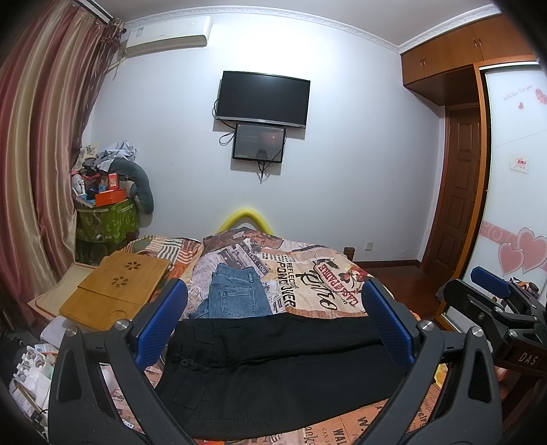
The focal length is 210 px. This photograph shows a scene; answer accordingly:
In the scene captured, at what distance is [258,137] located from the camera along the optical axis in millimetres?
1597

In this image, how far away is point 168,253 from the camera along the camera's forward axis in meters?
1.061

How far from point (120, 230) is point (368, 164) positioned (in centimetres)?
226.3

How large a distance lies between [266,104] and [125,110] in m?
1.345

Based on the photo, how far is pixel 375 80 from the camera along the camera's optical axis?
160.1 cm

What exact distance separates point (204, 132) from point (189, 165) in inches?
12.31

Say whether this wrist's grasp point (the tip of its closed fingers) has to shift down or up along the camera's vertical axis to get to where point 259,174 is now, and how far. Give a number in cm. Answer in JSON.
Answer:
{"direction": "up", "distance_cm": 42.3}

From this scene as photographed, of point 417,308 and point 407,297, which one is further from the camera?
point 407,297

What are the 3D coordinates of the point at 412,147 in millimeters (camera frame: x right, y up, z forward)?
(1520, 807, 1840)

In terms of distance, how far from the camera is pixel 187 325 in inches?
18.84

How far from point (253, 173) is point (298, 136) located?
0.505m

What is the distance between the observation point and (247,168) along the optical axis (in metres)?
1.726

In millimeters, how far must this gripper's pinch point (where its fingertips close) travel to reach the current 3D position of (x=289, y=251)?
903

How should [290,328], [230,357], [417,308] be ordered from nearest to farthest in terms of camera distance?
[230,357] < [290,328] < [417,308]

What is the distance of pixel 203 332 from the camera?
0.467 meters

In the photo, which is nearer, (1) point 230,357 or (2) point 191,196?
(1) point 230,357

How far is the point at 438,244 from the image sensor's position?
1.904 m

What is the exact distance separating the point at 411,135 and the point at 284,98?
1.450 meters

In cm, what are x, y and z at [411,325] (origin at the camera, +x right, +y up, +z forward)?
(5.8, -4.5, 6.7)

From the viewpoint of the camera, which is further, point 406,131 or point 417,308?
point 406,131

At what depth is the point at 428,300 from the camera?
1.511 meters

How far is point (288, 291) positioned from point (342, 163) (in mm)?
1467

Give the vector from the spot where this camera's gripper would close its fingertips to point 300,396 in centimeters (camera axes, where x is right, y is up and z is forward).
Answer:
(4.8, -29.3, 15.6)

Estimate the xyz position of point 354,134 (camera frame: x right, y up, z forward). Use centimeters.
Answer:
(74.4, 80.2, 174.1)

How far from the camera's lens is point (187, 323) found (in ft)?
1.590

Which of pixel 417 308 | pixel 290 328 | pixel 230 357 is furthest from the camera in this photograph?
pixel 417 308

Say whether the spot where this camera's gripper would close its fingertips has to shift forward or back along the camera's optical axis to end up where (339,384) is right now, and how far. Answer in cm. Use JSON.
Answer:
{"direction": "forward", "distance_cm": 18.3}
